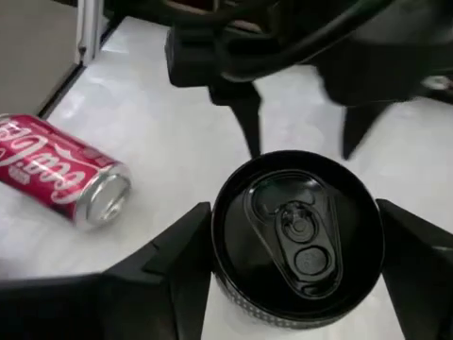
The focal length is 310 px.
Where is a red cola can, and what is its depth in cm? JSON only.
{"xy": [48, 170], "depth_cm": 25.4}
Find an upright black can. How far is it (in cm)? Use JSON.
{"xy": [295, 236], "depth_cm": 9.5}
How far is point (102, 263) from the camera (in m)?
0.280
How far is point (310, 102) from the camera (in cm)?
40.0
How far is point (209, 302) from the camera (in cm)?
27.5
